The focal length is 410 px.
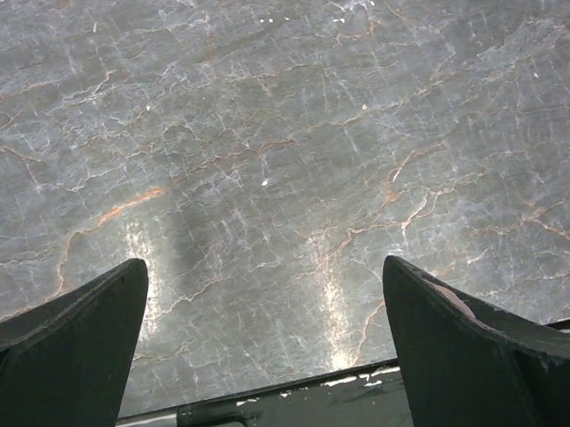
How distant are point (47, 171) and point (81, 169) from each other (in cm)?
2.4

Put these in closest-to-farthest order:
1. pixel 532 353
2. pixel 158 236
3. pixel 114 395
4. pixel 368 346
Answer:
pixel 532 353, pixel 114 395, pixel 158 236, pixel 368 346

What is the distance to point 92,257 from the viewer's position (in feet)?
0.97

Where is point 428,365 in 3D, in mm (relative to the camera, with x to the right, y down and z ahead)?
(37, 40, 107)

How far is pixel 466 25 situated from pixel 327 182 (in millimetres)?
189

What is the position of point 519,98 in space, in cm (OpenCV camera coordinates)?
(20.9, -10.3, 37.2)

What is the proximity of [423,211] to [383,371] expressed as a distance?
0.14 metres

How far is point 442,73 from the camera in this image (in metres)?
0.36

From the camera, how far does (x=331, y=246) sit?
333 millimetres

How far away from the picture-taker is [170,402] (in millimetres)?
305

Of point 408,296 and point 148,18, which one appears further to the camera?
point 148,18

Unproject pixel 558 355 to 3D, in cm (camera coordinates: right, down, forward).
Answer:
(4.2, 2.2, 6.4)

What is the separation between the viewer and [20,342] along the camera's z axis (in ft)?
0.24

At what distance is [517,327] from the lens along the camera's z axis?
85 millimetres

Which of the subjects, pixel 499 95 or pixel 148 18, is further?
pixel 499 95

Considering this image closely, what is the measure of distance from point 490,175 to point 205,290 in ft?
0.87

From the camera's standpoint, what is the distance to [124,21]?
0.31 m

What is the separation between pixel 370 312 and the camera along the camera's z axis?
0.34 meters

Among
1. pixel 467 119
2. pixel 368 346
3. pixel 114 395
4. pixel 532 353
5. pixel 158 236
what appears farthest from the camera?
pixel 467 119

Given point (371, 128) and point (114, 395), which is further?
point (371, 128)

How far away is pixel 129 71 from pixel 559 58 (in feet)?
1.24

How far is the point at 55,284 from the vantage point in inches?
11.48

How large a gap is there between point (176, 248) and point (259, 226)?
66mm
